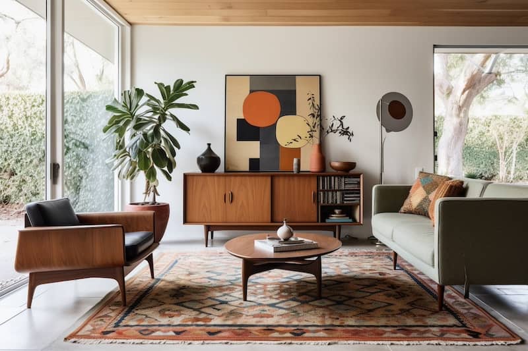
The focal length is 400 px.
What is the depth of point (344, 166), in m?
4.621
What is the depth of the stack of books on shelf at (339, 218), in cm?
455.1
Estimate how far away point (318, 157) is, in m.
4.734
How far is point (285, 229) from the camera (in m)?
2.762
